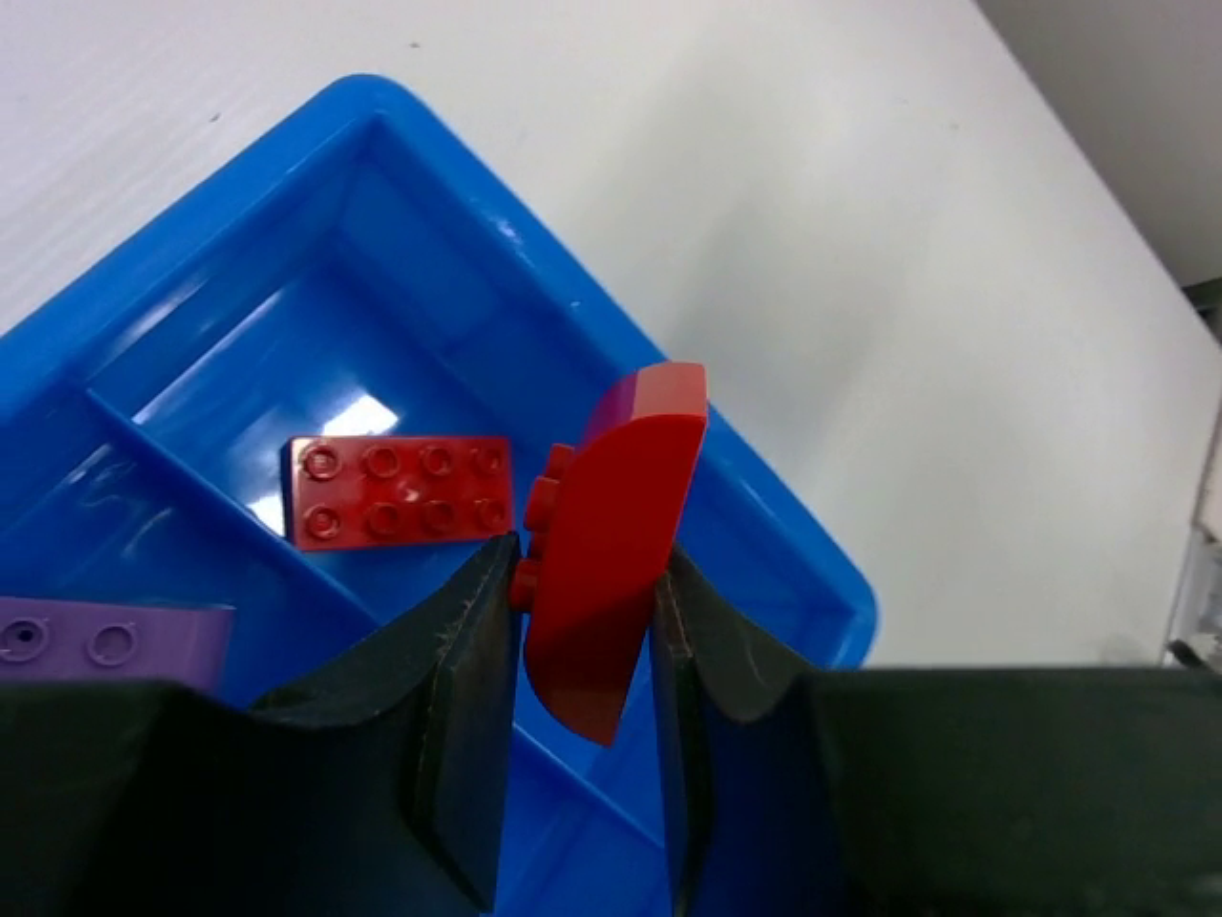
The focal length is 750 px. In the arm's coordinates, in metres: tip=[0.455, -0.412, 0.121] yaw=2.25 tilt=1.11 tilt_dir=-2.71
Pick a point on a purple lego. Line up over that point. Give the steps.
Purple lego: at (52, 640)
Where the gripper would land: (584, 552)
Error right in the picture ≈ -0.096 m
Error up in the picture ≈ -0.017 m
Picture right, in the arm's axes = (cos(yaw), sin(yaw)) = (cos(2.25), sin(2.25)) = (-0.628, 0.778)
Picture up, in the arm's axes = (-sin(yaw), cos(yaw)) = (-0.778, -0.628)
Move = error right * picture right + error up * picture up = -0.096 * (-0.628, 0.778) + (-0.017) * (-0.778, -0.628) = (0.074, -0.064) m
Target = tip + move = (0.455, -0.412) + (0.074, -0.064) = (0.529, -0.476) m
Length of the move = sqrt(0.074^2 + (-0.064)^2) = 0.098 m
Lined up already (within 0.02 m)? 0.098 >= 0.02, so no
